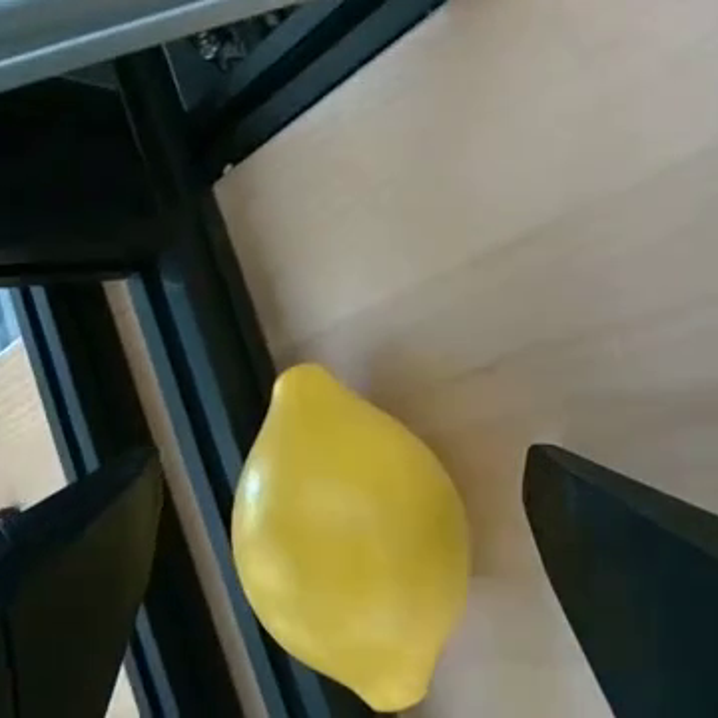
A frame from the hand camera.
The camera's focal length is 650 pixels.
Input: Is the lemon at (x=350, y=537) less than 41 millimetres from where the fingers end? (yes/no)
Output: Yes.
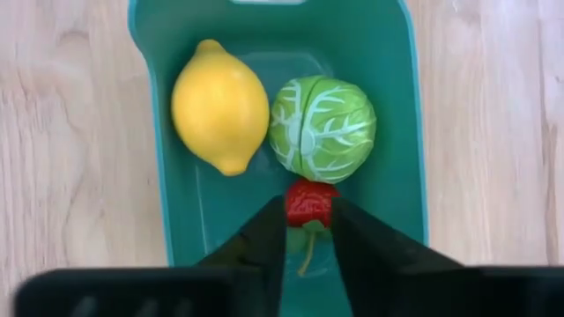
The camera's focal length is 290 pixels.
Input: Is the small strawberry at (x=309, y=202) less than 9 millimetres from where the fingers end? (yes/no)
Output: No.
